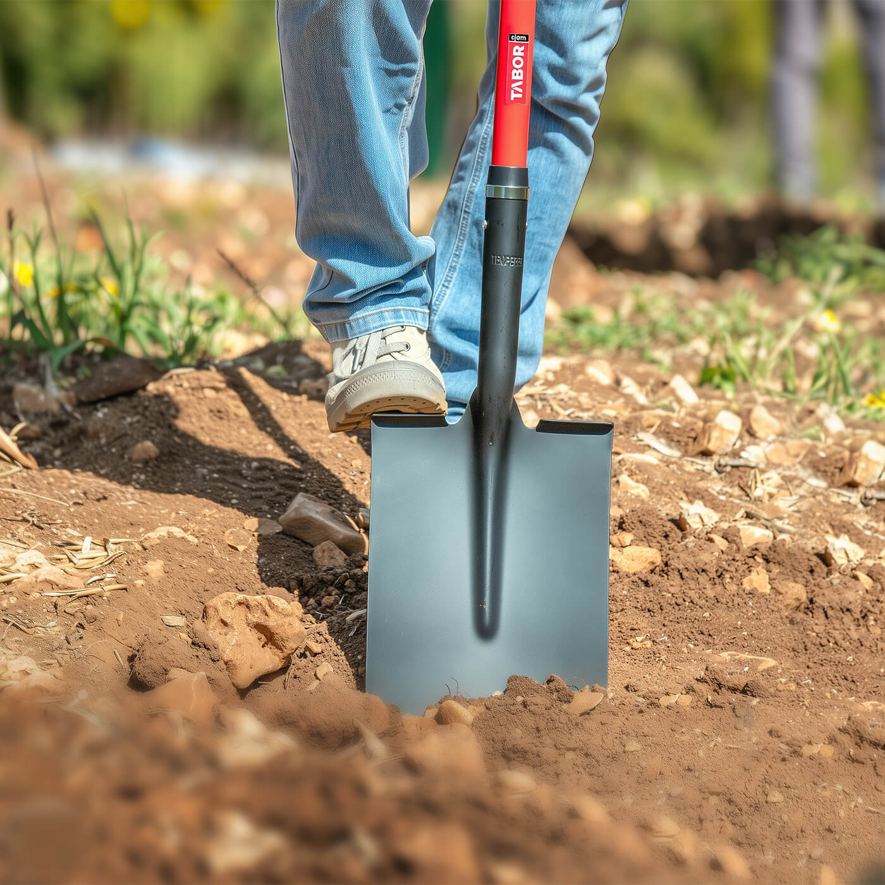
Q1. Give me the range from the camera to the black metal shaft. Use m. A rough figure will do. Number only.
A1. 1.4

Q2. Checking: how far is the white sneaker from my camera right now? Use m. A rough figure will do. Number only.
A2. 1.4

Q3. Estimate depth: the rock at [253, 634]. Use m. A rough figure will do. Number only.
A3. 1.3

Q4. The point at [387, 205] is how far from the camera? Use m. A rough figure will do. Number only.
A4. 1.4

